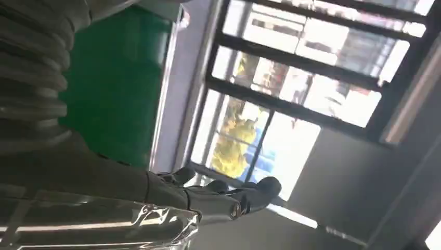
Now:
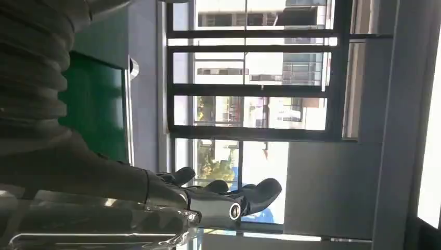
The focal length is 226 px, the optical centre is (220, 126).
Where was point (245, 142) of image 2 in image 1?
[276, 112]
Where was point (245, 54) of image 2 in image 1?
[307, 19]
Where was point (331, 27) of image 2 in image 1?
[423, 13]
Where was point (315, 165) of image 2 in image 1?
[339, 157]
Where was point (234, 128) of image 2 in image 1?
[269, 96]
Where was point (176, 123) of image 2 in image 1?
[213, 74]
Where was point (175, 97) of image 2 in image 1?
[220, 46]
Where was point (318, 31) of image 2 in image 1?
[402, 13]
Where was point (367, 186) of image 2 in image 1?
[385, 194]
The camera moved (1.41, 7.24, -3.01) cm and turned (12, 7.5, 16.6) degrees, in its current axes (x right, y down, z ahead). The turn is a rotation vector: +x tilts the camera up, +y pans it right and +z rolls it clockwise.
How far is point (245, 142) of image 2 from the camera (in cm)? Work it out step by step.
Match in image 1: (276, 112)
Lens distortion: small
Without the rotation = (276, 112) rotated by (-12, -7.5, -16.6) degrees = (246, 148)
Disparity in y = 148 - 142 = 6 px, too small to triangulate
Estimated depth ~ 263.5 cm
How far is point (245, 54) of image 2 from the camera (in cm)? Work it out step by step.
Match in image 1: (307, 19)
Lens distortion: small
Without the rotation = (307, 19) rotated by (-12, -7.5, -16.6) degrees = (246, 61)
Disparity in y = 61 - 54 = 7 px, too small to triangulate
Estimated depth ~ 254.8 cm
